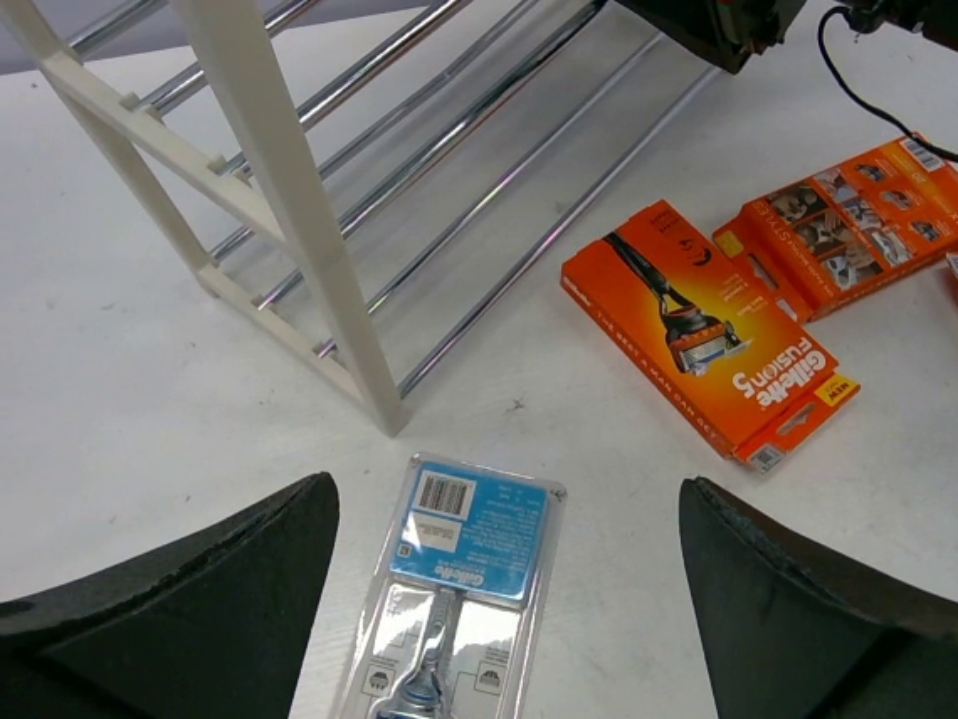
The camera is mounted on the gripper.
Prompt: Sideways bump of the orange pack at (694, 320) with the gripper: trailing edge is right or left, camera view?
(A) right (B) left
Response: B

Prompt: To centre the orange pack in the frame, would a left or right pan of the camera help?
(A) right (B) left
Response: A

